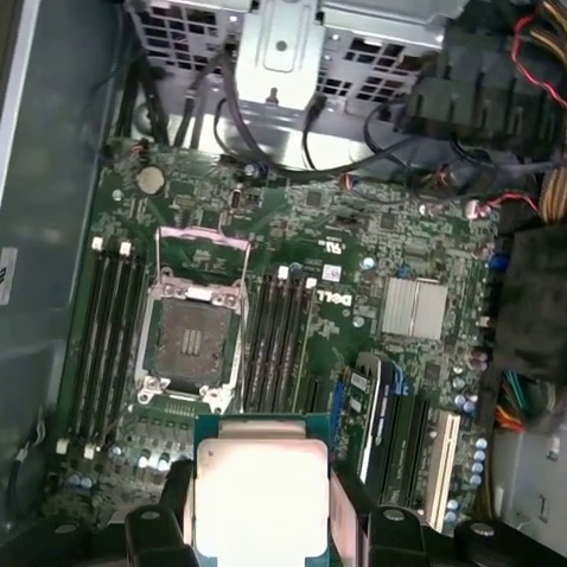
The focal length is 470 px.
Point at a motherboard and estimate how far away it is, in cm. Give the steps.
Position in the image: (241, 291)
Endpoints: (72, 326), (476, 393)
Size in the image = sqrt((476 - 72)**2 + (393 - 326)**2) = 410 px
Real size ~ 30.7 cm
Distance = focal length * real size / size in the image = 470 * 30.7 / 410 = 35.2 cm
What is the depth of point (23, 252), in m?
0.256
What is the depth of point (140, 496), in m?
0.349
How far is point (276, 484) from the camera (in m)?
0.149
